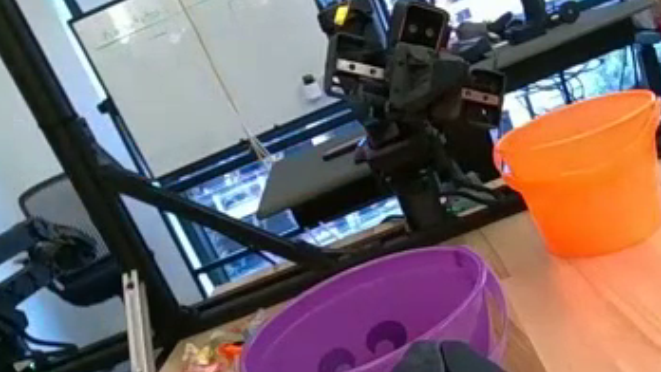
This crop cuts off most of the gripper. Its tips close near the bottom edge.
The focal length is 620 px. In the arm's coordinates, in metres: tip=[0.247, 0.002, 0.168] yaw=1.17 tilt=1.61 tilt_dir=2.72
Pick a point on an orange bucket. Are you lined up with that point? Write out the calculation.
Orange bucket: pixel (578, 156)
Going straight down, the gripper lands: below the image
Offset right in the image: about 0.126 m
Offset up in the image: about 0.417 m
Image right, in the arm's axes = (cos(yaw), sin(yaw)) = (cos(1.17), sin(1.17)) = (0.390, 0.921)
Image up, in the arm's axes = (-sin(yaw), cos(yaw)) = (-0.921, 0.390)
Move = offset right * image right + offset up * image up = 0.126 * (0.390, 0.921) + 0.417 * (-0.921, 0.390) = (-0.335, 0.279) m
Goal = tip + move = (0.247, 0.002) + (-0.335, 0.279) = (-0.088, 0.281) m
Length of the move = sqrt((-0.335)^2 + 0.279^2) = 0.436 m
Lined up (within 0.02 m)? 0.436 >= 0.02, so no
